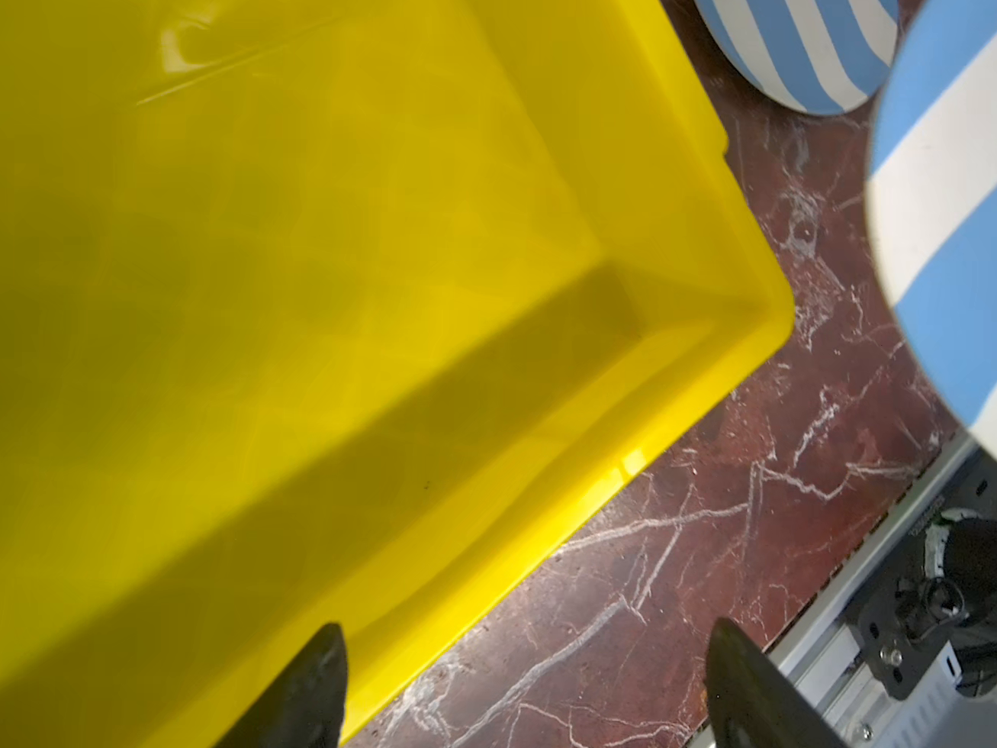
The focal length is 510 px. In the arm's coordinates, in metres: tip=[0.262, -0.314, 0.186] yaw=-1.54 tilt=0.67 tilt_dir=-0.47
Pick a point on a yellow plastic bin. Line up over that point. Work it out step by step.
Yellow plastic bin: at (285, 265)
Spot straight below the gripper: (399, 503)
Error right in the picture ≈ -0.054 m
Error up in the picture ≈ 0.104 m
Picture right, in the arm's axes = (cos(yaw), sin(yaw)) = (cos(-1.54), sin(-1.54)) = (0.031, -1.000)
Picture up, in the arm's axes = (-sin(yaw), cos(yaw)) = (1.000, 0.031)
Move = error right · picture right + error up · picture up = -0.054 · (0.031, -1.000) + 0.104 · (1.000, 0.031) = (0.102, 0.057) m
Goal = tip + move = (0.262, -0.314) + (0.102, 0.057) = (0.364, -0.257) m
Length of the move = √(0.102² + 0.057²) = 0.117 m
Lined up before moving (within 0.02 m)? 0.117 ≥ 0.02, so no
